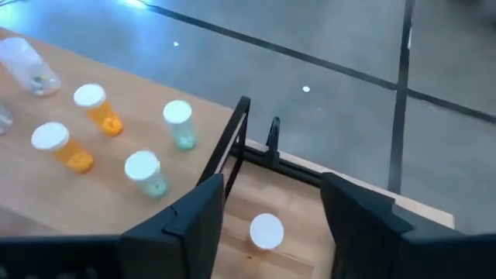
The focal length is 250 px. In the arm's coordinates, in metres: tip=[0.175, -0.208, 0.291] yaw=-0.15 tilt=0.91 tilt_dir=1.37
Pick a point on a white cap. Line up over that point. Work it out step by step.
White cap: pixel (50, 134)
Where the gripper would land: (245, 260)
Gap right in the image ≈ -0.178 m
Gap up in the image ≈ 0.074 m
Image right, in the arm's axes = (cos(yaw), sin(yaw)) = (cos(-0.15), sin(-0.15)) = (0.989, -0.149)
Image up, in the arm's axes = (-sin(yaw), cos(yaw)) = (0.149, 0.989)
Move = gap right × image right + gap up × image up = -0.178 × (0.989, -0.149) + 0.074 × (0.149, 0.989) = (-0.165, 0.100) m
Goal = tip + move = (0.175, -0.208) + (-0.165, 0.100) = (0.010, -0.108) m
Distance to move = √((-0.165)² + 0.100²) = 0.193 m
Lined up before the move (within 0.02 m)? 0.193 ≥ 0.02, so no
